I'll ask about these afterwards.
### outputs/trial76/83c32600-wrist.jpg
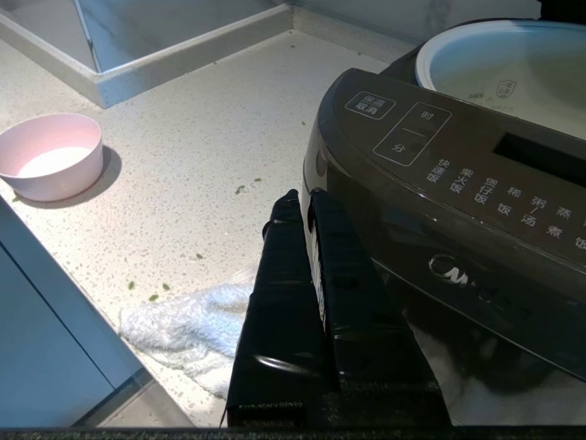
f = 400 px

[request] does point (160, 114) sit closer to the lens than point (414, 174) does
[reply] Nope.
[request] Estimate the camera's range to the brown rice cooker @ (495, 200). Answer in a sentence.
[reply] Along the camera's viewing axis, the brown rice cooker @ (495, 200) is 6.3 in out.
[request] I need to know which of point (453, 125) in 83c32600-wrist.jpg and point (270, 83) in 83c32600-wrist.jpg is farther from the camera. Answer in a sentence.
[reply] Between point (453, 125) in 83c32600-wrist.jpg and point (270, 83) in 83c32600-wrist.jpg, the object deeper in the scene is point (270, 83) in 83c32600-wrist.jpg.
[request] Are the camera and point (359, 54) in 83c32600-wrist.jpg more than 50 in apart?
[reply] Nope.
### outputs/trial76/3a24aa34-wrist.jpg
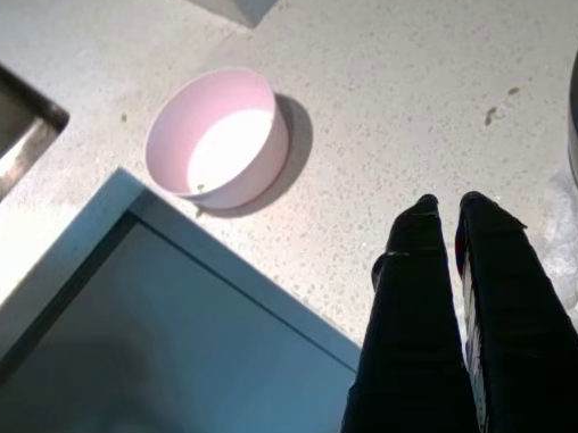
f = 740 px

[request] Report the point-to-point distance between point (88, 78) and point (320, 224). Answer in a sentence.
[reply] Point (320, 224) lies at a distance from point (88, 78) of about 13.6 in.
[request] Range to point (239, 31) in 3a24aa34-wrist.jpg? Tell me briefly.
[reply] Point (239, 31) in 3a24aa34-wrist.jpg sits 27.8 in from the camera.
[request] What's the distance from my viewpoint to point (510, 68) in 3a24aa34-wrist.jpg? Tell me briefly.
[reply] The depth at point (510, 68) in 3a24aa34-wrist.jpg is 21.3 in.
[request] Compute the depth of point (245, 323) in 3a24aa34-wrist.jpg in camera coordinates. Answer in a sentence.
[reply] The range from the camera to point (245, 323) in 3a24aa34-wrist.jpg is 36.5 in.
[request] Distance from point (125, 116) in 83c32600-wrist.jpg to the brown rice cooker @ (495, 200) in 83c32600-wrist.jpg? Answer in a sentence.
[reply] The estimated distance from point (125, 116) in 83c32600-wrist.jpg to the brown rice cooker @ (495, 200) in 83c32600-wrist.jpg is 20.3 in.
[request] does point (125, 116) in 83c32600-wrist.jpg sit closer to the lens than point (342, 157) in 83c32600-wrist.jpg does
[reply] Nope.
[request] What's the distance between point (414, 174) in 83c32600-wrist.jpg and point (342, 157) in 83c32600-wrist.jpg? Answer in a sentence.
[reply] Going straight from point (414, 174) in 83c32600-wrist.jpg to point (342, 157) in 83c32600-wrist.jpg covers 1.3 in.
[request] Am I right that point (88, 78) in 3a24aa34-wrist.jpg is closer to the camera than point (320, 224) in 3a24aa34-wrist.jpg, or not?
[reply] Nope.
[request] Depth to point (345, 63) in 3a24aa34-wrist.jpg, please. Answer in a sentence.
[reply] The image puts point (345, 63) in 3a24aa34-wrist.jpg at a depth of 24.6 in.
